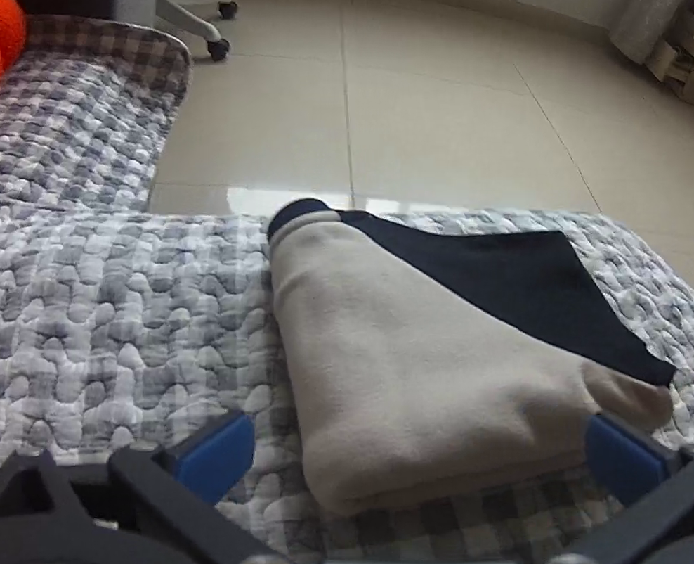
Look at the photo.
depth to pixel (x=623, y=528) = 65 mm
depth to pixel (x=433, y=204) = 1086 mm
depth to pixel (x=186, y=200) = 981 mm
depth to pixel (x=338, y=30) = 1615 mm
